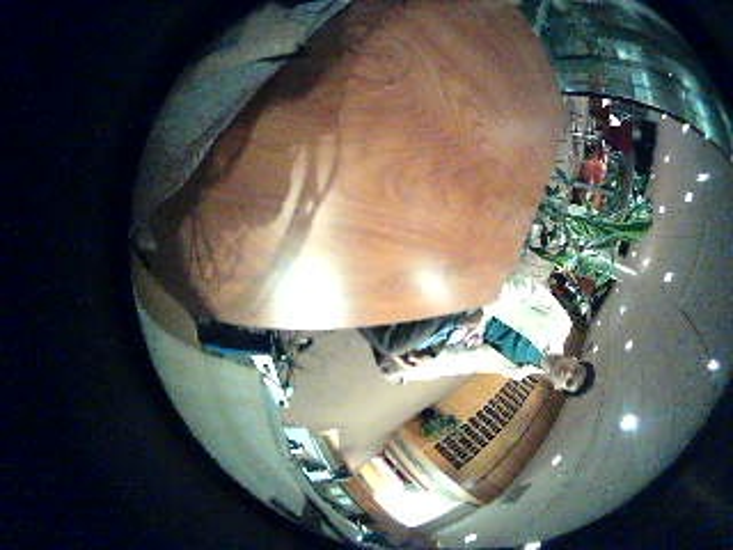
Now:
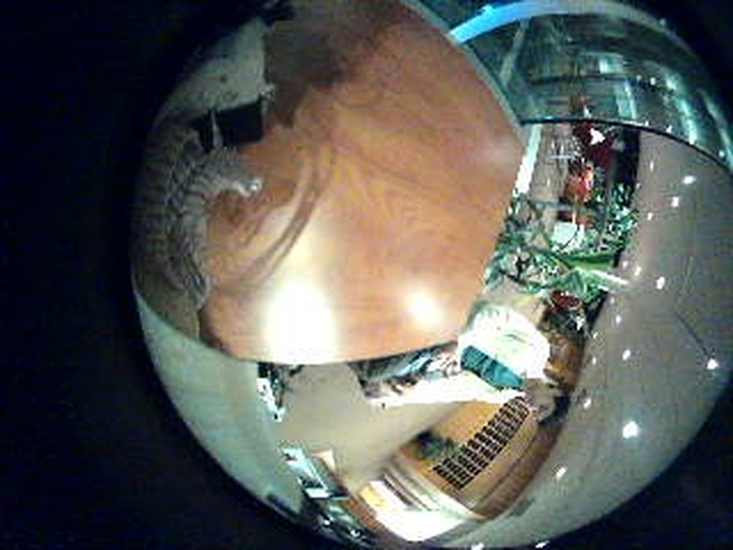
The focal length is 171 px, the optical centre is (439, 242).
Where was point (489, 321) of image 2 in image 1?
[514, 293]
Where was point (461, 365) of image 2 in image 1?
[483, 338]
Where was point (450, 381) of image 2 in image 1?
[469, 355]
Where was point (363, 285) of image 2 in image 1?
[419, 212]
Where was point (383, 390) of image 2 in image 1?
[401, 365]
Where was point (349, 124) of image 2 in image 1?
[425, 19]
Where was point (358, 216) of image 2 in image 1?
[427, 113]
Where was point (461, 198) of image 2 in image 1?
[522, 133]
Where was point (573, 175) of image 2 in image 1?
[590, 157]
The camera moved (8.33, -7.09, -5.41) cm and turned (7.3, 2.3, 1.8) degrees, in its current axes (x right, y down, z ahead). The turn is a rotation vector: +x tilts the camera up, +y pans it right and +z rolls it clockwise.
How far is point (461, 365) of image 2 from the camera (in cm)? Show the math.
Match in image 1: (483, 338)
Lens distortion: too large to triangulate
Depth by eye ≈ 76.3 cm
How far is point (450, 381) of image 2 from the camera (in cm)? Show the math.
Match in image 1: (469, 355)
Lens distortion: too large to triangulate
Depth by eye ≈ 69.5 cm
